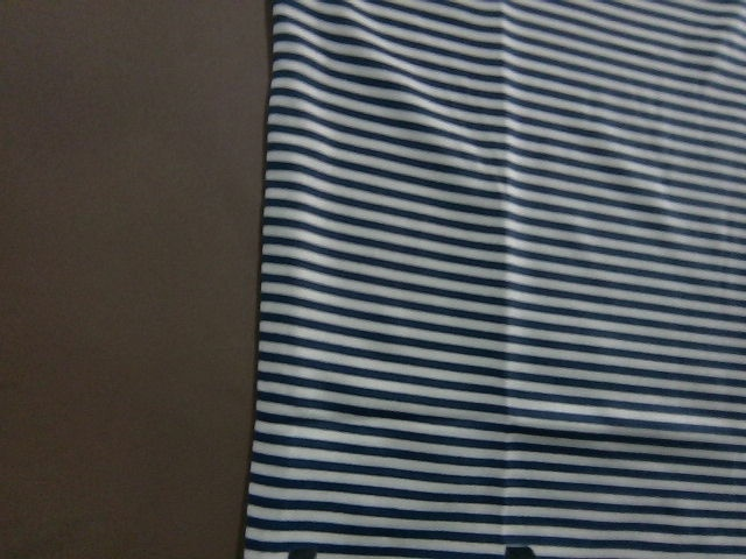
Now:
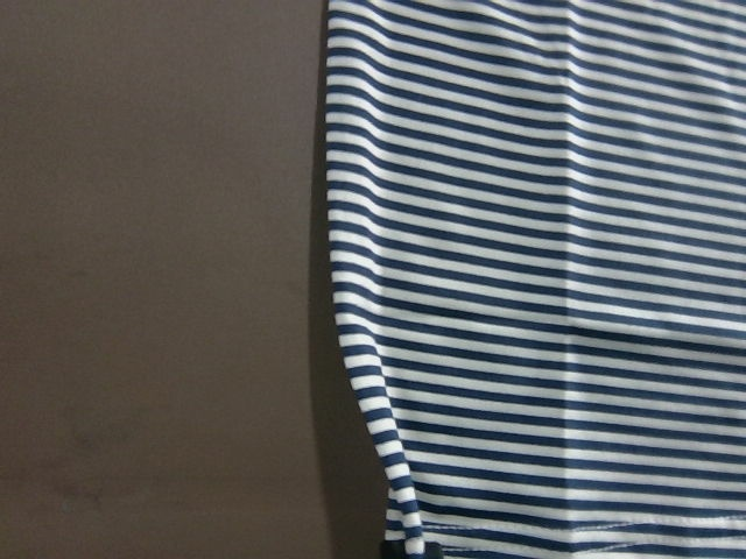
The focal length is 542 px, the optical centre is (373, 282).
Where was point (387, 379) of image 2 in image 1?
[326, 484]
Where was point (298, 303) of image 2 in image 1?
[238, 410]
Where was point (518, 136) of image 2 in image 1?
[458, 240]
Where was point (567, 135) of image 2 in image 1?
[506, 240]
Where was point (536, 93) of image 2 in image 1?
[475, 199]
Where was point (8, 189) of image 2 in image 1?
out of view
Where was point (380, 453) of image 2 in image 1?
out of view
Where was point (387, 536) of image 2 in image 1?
out of view
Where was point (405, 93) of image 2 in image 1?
[347, 201]
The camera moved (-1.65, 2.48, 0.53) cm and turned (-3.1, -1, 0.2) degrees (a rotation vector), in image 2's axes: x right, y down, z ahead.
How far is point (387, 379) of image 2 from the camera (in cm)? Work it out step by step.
Same point in image 1: (326, 484)
Lens distortion: small
With the camera's turn undone = (326, 484) rotated by (3.1, 1, -0.2) degrees = (337, 451)
Disparity in y = 451 - 379 = 72 px
Pixels from centre = 451 - 282 = 169 px
Depth = (focal length * move down - pixels from centre * move ahead) / disparity = (542 * 2.48 - 169 * 0.53) / 72 = (1344.16 - 89.57) / 72 = 1254.59 / 72 = 17.4 cm
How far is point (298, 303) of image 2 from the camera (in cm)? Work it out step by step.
Same point in image 1: (238, 410)
Lens distortion: small
With the camera's turn undone = (238, 410) rotated by (3.1, 1, -0.2) degrees = (250, 379)
Disparity in y = 379 - 303 = 76 px
Pixels from centre = 379 - 282 = 97 px
Depth = (focal length * move down - pixels from centre * move ahead) / disparity = (542 * 2.48 - 97 * 0.53) / 76 = (1344.16 - 51.41) / 76 = 1292.75 / 76 = 17.0 cm
